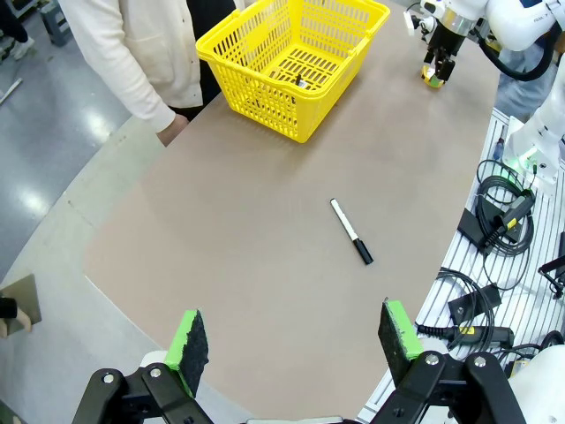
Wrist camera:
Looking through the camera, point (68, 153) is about 68.4 inches away.
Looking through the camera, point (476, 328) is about 23.7 inches away.
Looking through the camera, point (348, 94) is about 27.5 inches away.
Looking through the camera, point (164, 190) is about 23.8 inches away.
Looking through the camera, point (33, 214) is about 61.9 inches away.
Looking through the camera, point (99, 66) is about 21.6 inches away.
